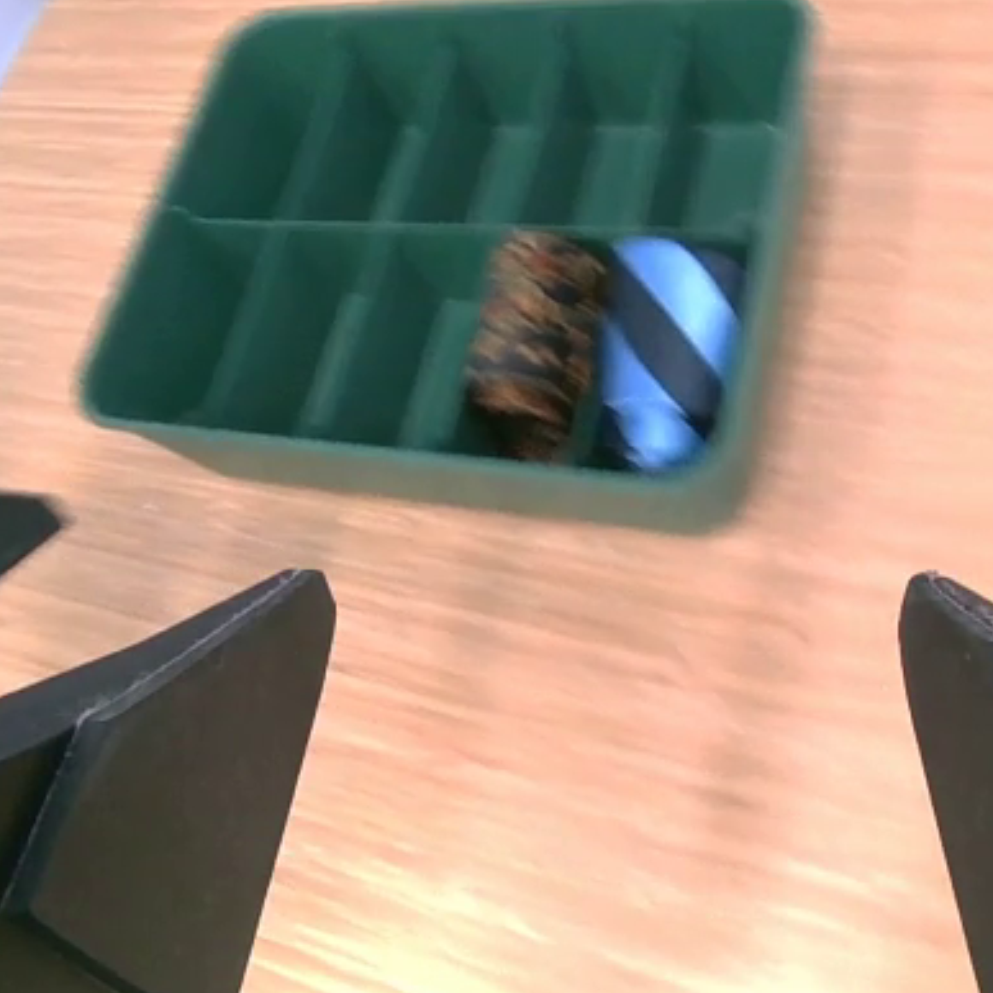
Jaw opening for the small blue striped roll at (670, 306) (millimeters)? My estimate is 50 millimeters.
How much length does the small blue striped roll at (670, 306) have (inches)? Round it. It's 3 inches long.
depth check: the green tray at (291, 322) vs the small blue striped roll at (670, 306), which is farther The farther one is the green tray.
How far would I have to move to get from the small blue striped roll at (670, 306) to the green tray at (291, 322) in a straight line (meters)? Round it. I'd say 0.23 meters.
